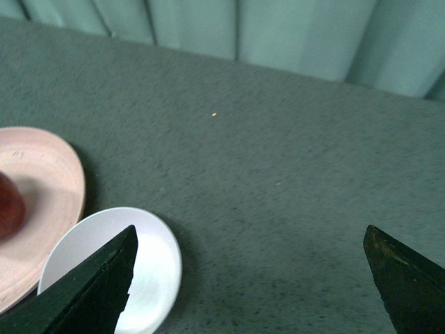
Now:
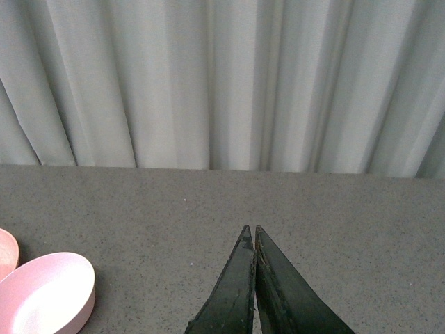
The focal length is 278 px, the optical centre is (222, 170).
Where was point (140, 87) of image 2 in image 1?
out of view
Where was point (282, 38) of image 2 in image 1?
out of view
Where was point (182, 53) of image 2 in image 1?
out of view
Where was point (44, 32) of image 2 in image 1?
out of view
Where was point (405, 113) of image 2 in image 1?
out of view
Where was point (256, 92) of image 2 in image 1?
out of view
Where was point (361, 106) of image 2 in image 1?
out of view
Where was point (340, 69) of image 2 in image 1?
out of view
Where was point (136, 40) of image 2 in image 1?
out of view
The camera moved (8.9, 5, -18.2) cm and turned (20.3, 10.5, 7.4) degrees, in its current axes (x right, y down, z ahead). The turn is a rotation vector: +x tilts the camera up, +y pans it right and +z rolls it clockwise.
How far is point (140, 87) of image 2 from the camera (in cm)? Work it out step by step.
Same point in image 1: out of view, so can't triangulate
Estimated depth ≈ 56.2 cm
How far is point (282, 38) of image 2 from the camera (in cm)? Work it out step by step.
Same point in image 1: out of view, so can't triangulate
Estimated depth ≈ 53.9 cm
